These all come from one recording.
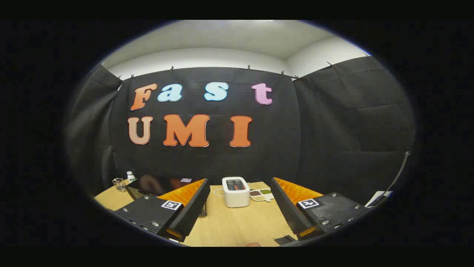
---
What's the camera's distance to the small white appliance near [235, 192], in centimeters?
Around 55.3 cm.
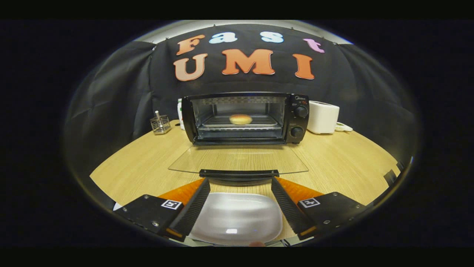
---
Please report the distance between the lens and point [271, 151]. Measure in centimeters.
Close to 33.1 cm.
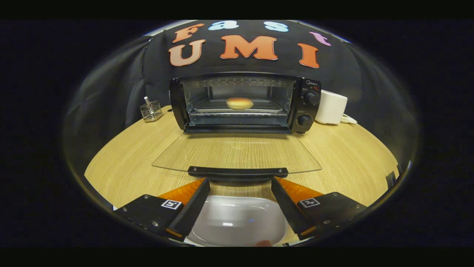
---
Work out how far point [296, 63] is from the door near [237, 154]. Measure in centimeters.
It's about 85.2 cm.
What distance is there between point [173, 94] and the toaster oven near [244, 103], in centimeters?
Roughly 17.7 cm.
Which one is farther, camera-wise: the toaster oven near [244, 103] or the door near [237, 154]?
The toaster oven is deeper.
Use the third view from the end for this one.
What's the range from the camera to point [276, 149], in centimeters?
The camera is 105.8 cm from point [276, 149].
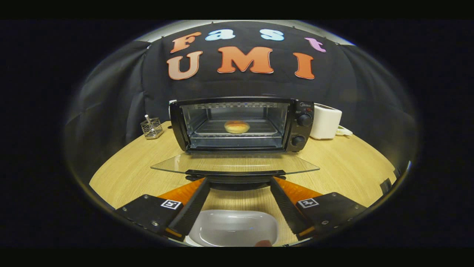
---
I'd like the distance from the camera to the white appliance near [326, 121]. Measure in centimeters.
36.5 cm.
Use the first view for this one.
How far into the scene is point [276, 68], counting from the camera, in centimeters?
Point [276, 68] sits about 174.2 cm away.
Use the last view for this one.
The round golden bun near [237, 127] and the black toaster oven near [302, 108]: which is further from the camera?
Probably the round golden bun.
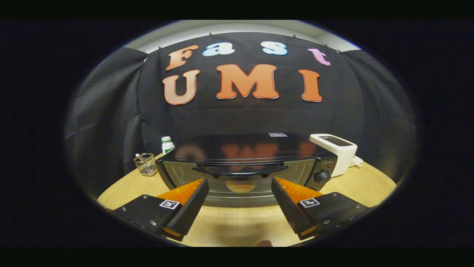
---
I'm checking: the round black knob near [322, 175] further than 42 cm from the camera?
no
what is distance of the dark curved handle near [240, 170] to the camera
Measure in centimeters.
Maybe 17.4 cm.
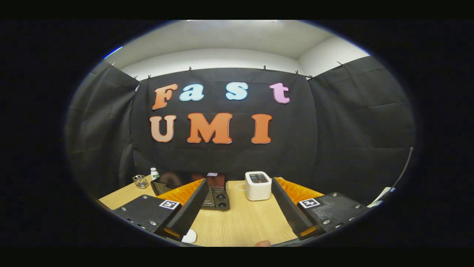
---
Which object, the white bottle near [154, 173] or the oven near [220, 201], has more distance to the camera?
The white bottle is farther.
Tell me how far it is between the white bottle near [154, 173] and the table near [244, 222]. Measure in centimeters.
Around 65.3 cm, point to point.
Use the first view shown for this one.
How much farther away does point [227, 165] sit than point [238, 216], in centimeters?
Estimated 48.3 cm.
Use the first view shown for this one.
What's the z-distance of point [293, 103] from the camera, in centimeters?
I'd estimate 114.1 cm.
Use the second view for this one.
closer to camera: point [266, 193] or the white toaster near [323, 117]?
I'd say point [266, 193].
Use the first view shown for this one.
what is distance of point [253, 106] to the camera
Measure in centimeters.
Around 104.2 cm.
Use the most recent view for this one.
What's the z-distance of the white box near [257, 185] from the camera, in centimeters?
Estimated at 60.9 cm.
